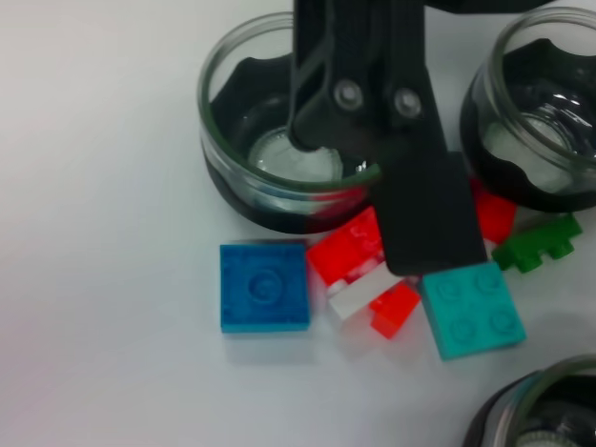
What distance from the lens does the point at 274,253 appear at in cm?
21.2

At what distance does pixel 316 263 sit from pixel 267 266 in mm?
18

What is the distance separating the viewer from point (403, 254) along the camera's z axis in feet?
0.432

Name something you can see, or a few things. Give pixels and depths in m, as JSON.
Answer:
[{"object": "teal block", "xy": [470, 309], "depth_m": 0.214}]

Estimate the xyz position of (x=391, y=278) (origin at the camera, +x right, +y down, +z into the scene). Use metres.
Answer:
(0.034, 0.020, 0.210)

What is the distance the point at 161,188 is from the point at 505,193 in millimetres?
136

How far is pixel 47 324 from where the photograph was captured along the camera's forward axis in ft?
0.672

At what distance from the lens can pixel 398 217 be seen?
13.2 cm

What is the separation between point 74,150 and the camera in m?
0.234

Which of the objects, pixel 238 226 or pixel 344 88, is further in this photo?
pixel 238 226

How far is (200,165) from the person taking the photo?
23.6 centimetres

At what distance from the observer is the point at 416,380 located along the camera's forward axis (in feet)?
0.685

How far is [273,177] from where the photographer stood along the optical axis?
191 millimetres

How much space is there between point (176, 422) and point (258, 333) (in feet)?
0.133

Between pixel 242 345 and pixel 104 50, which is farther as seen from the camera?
pixel 104 50

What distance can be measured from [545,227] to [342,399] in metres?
0.104

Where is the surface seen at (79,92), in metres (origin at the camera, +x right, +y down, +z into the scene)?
(-0.091, -0.054, 0.245)
